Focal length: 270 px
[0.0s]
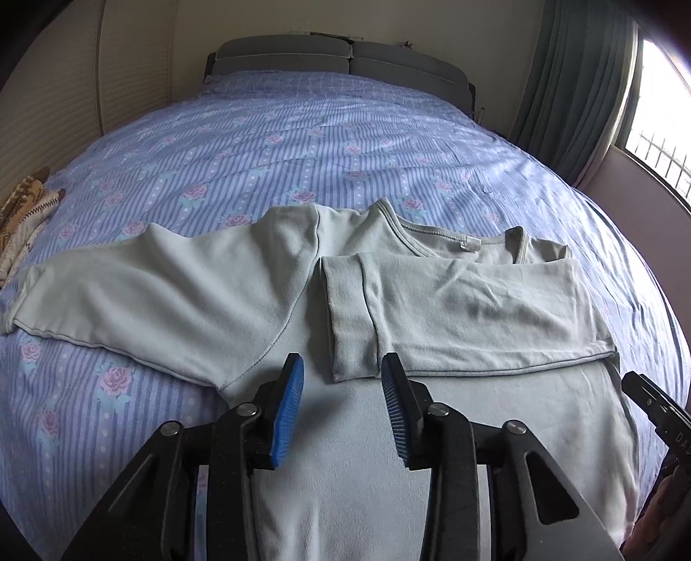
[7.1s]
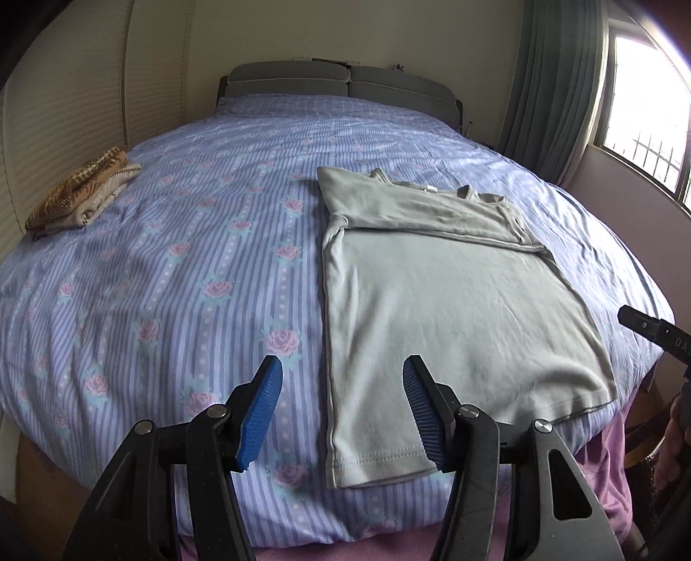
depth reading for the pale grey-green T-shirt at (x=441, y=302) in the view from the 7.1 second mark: 0.216m
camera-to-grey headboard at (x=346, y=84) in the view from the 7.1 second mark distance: 1.493m
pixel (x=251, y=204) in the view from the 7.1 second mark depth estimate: 0.277m
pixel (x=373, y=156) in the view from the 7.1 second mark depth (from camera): 0.450m
